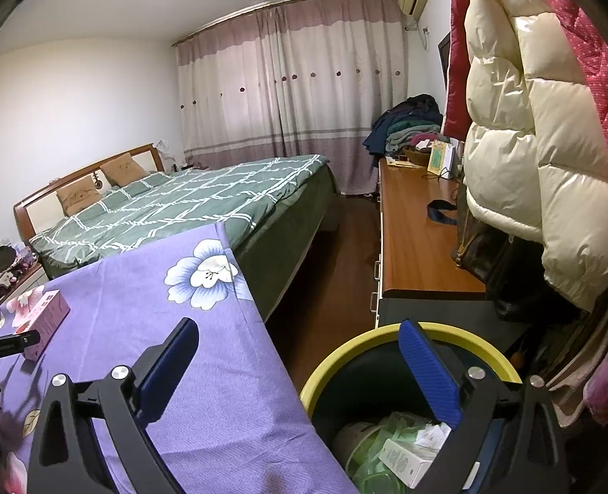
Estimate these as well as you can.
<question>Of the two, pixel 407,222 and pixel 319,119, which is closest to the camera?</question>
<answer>pixel 407,222</answer>
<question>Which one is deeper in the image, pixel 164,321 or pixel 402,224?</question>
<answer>pixel 402,224</answer>
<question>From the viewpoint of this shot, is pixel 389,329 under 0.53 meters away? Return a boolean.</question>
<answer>true</answer>
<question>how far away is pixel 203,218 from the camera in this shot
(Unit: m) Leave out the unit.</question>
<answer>1.005</answer>
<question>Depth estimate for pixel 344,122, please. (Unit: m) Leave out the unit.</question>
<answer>2.475</answer>
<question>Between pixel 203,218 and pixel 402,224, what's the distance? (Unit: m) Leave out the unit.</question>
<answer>0.792</answer>
